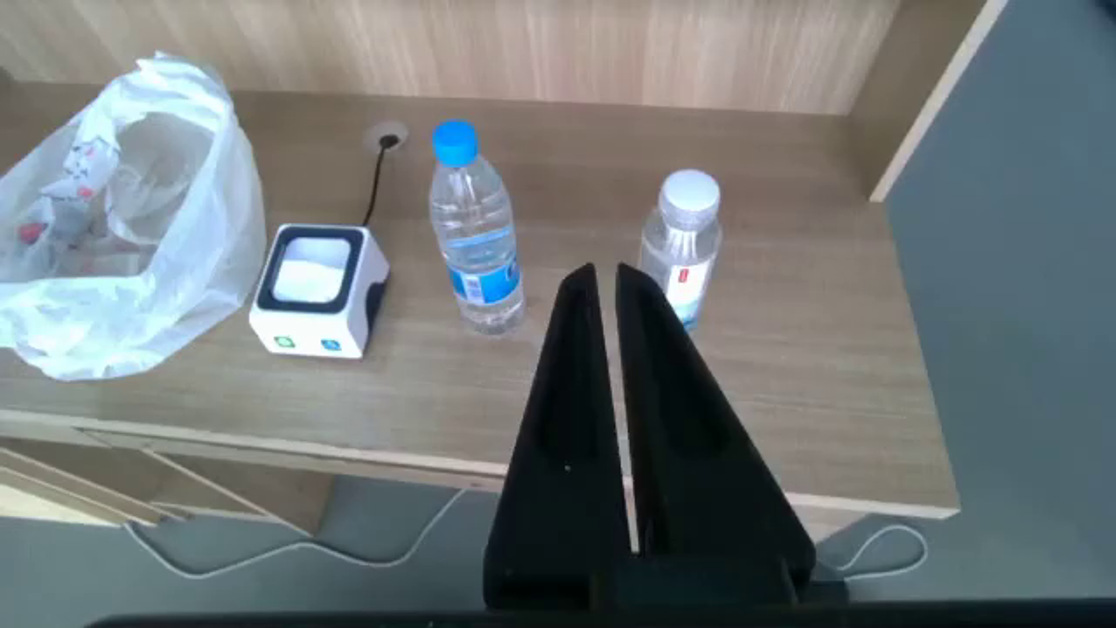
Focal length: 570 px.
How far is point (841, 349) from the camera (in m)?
0.560
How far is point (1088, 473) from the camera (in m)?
1.191
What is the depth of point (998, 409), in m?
1.269
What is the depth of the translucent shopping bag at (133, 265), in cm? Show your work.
Physical span ≈ 31.5 cm
Opposite edges: (133, 70), (133, 374)
Apparent span = 374 - 70 = 304 px
Depth = focal length · physical span / apparent span = 570 · 31.5 / 304 = 59.1 cm
